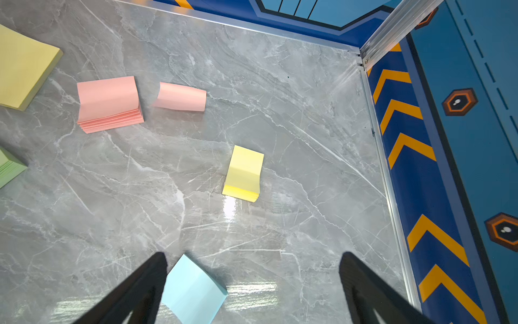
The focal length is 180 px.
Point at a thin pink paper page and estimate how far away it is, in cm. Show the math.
Pixel: (179, 97)
Endpoints: (158, 94), (205, 102)
Size in the image = sqrt((205 - 158)^2 + (102 - 94)^2) = 48 px
True size: about 7.6 cm
Depth = focal length * true size / size in the image = 180 * 7.6 / 48 = 28.5 cm
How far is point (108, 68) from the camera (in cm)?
29.7
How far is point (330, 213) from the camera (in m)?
0.317
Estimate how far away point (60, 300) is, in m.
0.208
